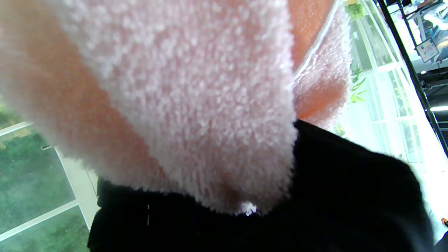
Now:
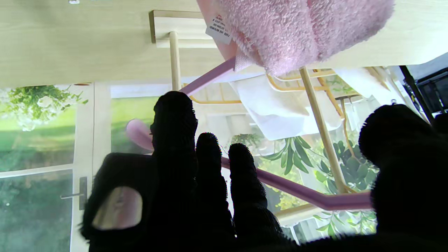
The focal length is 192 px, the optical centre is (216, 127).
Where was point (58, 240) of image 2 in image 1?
[57, 184]
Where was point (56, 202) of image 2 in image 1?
[39, 154]
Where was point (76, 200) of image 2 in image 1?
[58, 147]
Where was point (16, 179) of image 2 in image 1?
out of view
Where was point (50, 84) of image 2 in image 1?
out of view
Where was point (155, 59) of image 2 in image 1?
out of view
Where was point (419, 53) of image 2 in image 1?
out of view
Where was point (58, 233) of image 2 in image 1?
[55, 178]
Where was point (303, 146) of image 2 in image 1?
hidden
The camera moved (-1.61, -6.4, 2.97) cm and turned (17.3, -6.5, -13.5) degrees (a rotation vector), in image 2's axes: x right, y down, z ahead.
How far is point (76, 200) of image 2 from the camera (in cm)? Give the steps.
Match in image 1: (58, 147)
Lens distortion: small
Corrected for the turn = (58, 147) rotated by (-17.3, 6.5, 13.5) degrees = (78, 169)
Disparity in y = 169 - 200 = -31 px
Pixels from centre = 169 - 127 = 42 px
Depth = (focal length * move down - pixels from centre * move ahead) / disparity = (192 * (-6.4) - 42 * 2.97) / (-31) = (-1228.8 - 124.74) / (-31) = -1353.54 / (-31) = 43.7 cm
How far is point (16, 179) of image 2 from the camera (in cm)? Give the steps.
Match in image 1: out of view, so can't triangulate
Estimated depth: about 42.1 cm
